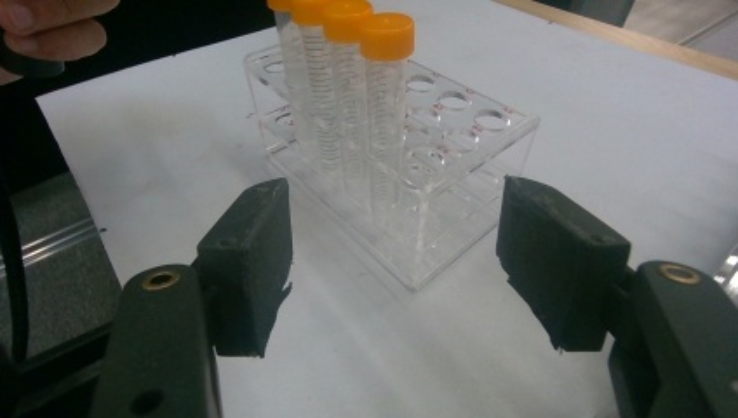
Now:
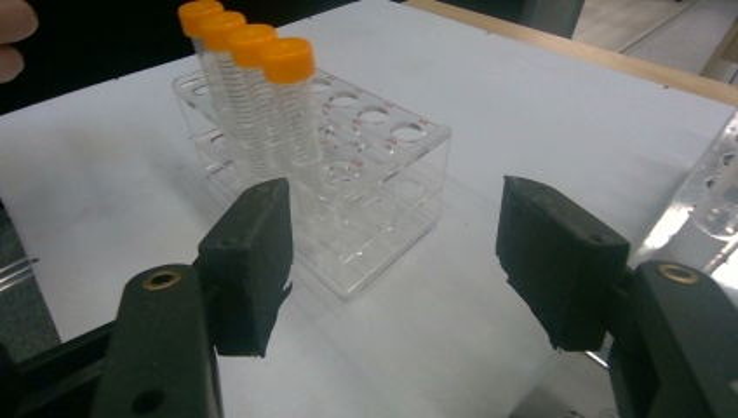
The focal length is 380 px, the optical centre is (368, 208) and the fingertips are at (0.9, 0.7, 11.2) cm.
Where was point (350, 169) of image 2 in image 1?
[433, 156]
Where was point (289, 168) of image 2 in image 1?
[368, 150]
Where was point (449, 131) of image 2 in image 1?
[538, 121]
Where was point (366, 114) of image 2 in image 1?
[445, 99]
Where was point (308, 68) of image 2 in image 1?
[410, 46]
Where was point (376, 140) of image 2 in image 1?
[459, 127]
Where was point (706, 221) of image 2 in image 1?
out of view
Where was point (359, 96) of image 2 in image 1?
[436, 81]
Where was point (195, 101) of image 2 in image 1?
[268, 78]
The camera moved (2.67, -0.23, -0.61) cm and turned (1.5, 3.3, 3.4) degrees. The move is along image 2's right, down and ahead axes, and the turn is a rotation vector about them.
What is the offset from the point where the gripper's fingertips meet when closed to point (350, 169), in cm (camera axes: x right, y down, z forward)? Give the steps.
Same point in image 1: (433, 156)
Lens distortion: small
With the camera's turn undone = (433, 156) rotated by (-1.5, -3.3, -3.4) degrees = (408, 163)
Shift in x = 408 - 350 = 58 px
Pixels from centre = 408 - 368 = 40 px
Depth = (focal length · move right - pixels from centre · move ahead) / shift = (380 · 2.67 - 40 · (-0.61)) / 58 = (1014.6 - (-24.4)) / 58 = 1039 / 58 = 17.9 cm
Right of the camera = (x - centre x) · depth / focal length = (350 - 368) · 17.9 / 380 = -0.8 cm
Down from the camera = (y - centre y) · depth / focal length = (169 - 208) · 17.9 / 380 = -1.8 cm
From the fingertips = (right, down, depth) - fingertips = (-0.8, -1.8, 17.9) - (0.9, 0.7, 11.2) = (-1.7, -2.5, 6.7) cm
Would the fingertips close on that exact spot? no
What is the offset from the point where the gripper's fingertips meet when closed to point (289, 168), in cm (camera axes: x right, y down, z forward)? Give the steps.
Same point in image 1: (368, 150)
Lens distortion: small
With the camera's turn undone = (368, 150) rotated by (-1.5, -3.3, -3.4) degrees = (343, 161)
Shift in x = 343 - 289 = 54 px
Pixels from centre = 343 - 368 = -25 px
Depth = (focal length · move right - pixels from centre · move ahead) / shift = (380 · 2.67 - (-25) · (-0.61)) / 54 = (1014.6 - 15.25) / 54 = 999.35 / 54 = 18.5 cm
Right of the camera = (x - centre x) · depth / focal length = (289 - 368) · 18.5 / 380 = -3.8 cm
Down from the camera = (y - centre y) · depth / focal length = (168 - 208) · 18.5 / 380 = -1.9 cm
From the fingertips = (right, down, depth) - fingertips = (-3.8, -1.9, 18.5) - (0.9, 0.7, 11.2) = (-4.7, -2.6, 7.3) cm
Would the fingertips close on that exact spot? no
